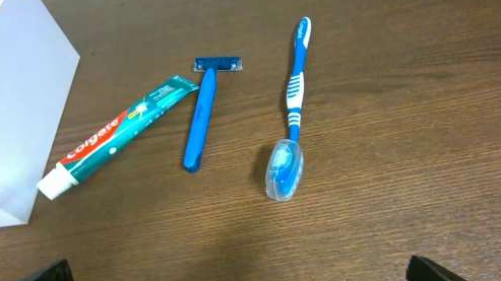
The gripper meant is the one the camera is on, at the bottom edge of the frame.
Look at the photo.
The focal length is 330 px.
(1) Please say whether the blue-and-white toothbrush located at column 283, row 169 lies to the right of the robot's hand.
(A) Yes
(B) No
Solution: A
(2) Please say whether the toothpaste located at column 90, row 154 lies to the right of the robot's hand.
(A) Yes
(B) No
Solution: B
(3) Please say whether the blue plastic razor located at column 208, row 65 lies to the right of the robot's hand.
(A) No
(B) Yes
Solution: A
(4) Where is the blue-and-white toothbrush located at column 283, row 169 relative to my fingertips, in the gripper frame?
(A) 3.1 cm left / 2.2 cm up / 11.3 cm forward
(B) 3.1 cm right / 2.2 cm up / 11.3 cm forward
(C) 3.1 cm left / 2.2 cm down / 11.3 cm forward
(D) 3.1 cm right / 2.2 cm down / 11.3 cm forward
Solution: D
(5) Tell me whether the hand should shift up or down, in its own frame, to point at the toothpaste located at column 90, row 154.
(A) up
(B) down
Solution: B
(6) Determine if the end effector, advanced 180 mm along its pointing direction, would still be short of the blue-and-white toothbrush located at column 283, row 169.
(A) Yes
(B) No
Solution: B
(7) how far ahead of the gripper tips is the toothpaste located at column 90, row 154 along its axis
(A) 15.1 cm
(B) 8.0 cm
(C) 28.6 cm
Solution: A
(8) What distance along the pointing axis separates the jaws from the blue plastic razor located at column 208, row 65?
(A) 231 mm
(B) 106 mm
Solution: A
